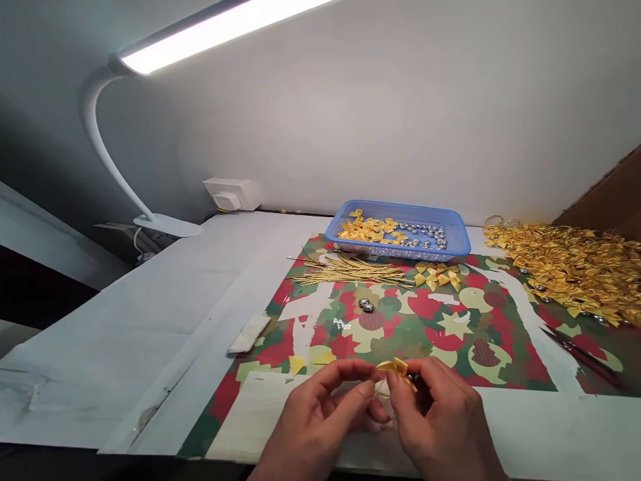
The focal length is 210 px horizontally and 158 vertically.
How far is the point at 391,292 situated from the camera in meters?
0.339

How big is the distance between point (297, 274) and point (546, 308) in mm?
423

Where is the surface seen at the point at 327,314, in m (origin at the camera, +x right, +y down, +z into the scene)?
(0.012, 0.142, 0.323)

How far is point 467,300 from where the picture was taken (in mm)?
302

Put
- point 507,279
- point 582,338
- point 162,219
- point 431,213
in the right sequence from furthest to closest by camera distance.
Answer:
point 162,219, point 431,213, point 507,279, point 582,338

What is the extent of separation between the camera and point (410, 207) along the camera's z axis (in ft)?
1.561

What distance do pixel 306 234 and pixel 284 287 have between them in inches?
6.82

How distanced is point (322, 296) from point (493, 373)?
263 mm

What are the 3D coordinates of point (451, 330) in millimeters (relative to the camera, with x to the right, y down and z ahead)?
(184, 172, 269)

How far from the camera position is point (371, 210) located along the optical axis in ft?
1.681

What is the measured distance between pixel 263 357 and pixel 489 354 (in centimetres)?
28.8

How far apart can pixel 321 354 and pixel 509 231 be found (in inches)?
20.35

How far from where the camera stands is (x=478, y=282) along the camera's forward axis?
0.325 m

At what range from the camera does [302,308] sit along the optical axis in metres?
0.340

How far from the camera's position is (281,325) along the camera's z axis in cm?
32.2

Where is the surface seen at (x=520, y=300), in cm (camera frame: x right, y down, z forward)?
(33.0, 13.6, 28.4)

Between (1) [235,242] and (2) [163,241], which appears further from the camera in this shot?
(2) [163,241]

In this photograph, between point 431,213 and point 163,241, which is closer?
point 431,213

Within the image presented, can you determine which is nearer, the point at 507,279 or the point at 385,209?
the point at 507,279

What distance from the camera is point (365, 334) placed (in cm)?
28.9

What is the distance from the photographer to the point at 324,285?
0.368 m

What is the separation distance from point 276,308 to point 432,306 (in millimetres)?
237

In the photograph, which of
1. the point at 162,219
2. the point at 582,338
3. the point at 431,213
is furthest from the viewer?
the point at 162,219
